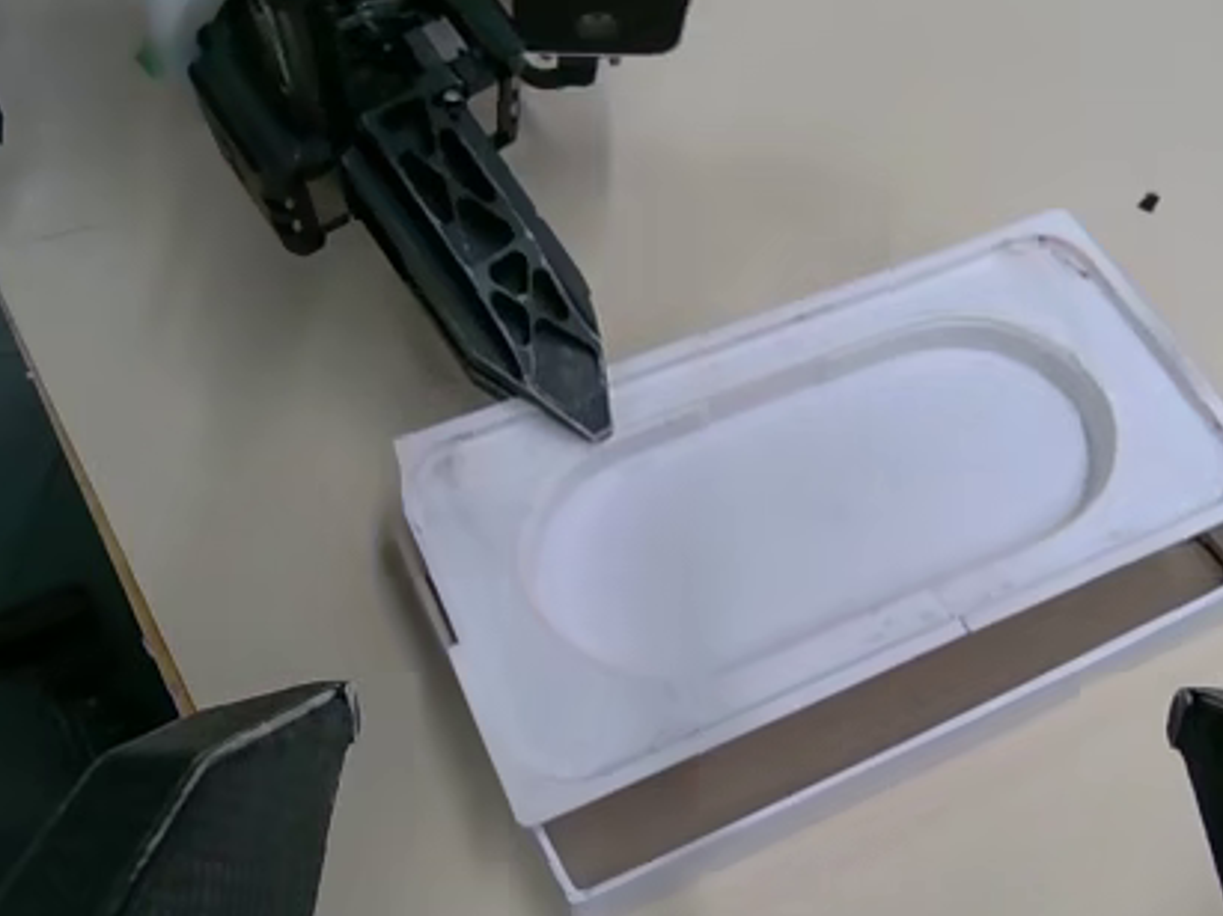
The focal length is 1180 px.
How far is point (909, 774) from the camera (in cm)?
23.6
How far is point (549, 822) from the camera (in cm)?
23.3
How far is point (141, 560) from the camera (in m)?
0.266
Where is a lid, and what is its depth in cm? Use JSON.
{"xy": [834, 483], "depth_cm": 24.6}
